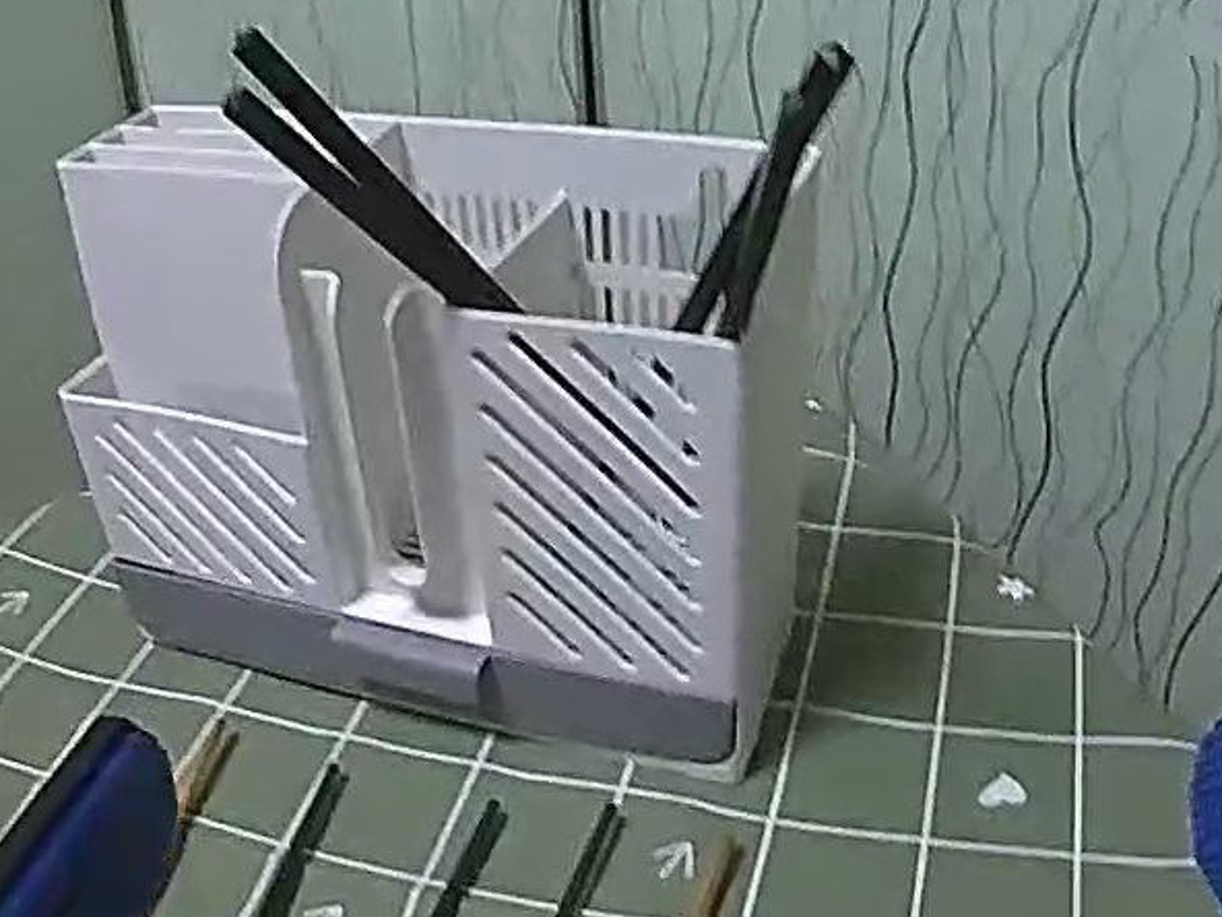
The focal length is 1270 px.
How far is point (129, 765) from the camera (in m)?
0.099
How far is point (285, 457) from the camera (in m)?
0.376
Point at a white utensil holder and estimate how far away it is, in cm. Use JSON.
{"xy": [523, 523], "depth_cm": 36.2}
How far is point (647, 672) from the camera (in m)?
0.377
